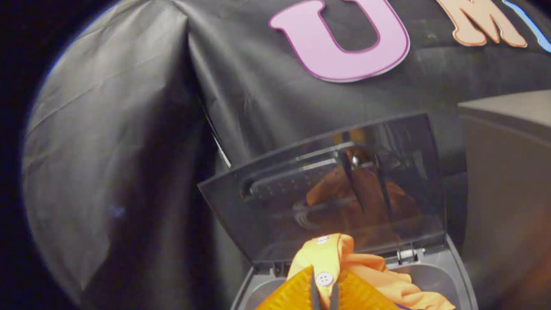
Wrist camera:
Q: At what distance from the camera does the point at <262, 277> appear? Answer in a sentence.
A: It's roughly 28.9 centimetres from the lens.
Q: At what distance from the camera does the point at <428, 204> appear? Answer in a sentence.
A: It's roughly 19.8 centimetres from the lens.
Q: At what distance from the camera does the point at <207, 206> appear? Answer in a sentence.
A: It's roughly 44.9 centimetres from the lens.
